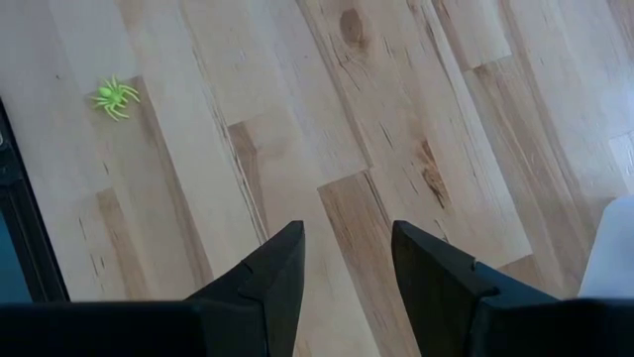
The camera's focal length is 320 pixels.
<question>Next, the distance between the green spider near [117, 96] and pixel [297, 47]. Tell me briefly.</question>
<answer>Estimated: 13.4cm.</answer>
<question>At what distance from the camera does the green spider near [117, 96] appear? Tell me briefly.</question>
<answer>Depth: 22.6cm.</answer>
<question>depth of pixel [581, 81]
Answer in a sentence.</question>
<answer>The depth is 24.6cm.</answer>
